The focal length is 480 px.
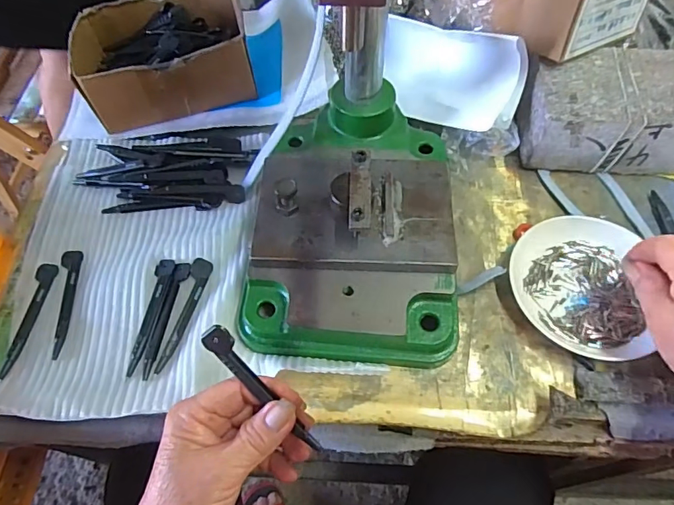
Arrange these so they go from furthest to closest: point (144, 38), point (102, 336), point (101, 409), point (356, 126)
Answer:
point (144, 38)
point (356, 126)
point (102, 336)
point (101, 409)

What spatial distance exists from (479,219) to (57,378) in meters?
0.360

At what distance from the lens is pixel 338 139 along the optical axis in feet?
1.394

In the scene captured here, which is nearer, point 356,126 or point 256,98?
point 356,126

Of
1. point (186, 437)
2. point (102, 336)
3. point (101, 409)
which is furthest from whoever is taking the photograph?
point (102, 336)

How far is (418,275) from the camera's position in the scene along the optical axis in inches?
13.76

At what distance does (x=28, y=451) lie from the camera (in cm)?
49.9

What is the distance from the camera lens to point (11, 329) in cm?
36.1

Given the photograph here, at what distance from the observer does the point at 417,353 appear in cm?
34.6

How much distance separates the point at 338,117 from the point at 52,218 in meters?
0.271

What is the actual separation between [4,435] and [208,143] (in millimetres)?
299

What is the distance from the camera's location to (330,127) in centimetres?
43.6

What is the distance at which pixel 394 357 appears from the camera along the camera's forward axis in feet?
1.150

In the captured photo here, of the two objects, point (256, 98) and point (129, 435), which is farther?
point (256, 98)

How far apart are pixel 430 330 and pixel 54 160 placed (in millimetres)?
396

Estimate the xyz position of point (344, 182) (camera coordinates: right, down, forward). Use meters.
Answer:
(0.005, -0.052, 0.355)

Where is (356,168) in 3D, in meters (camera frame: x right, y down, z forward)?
(0.014, -0.062, 0.356)

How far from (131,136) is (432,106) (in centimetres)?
29.6

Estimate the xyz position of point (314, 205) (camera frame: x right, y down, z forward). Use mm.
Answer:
(-17, -37, 369)

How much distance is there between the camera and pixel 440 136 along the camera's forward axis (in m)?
0.451

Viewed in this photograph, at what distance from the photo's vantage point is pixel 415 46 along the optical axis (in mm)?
465

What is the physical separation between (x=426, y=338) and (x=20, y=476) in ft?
1.488
